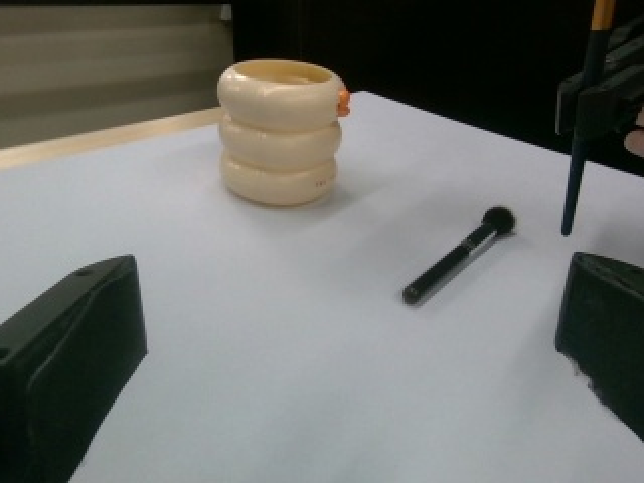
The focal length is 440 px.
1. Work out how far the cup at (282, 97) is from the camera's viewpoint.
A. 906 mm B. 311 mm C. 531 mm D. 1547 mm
B
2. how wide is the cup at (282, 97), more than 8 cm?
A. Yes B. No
A
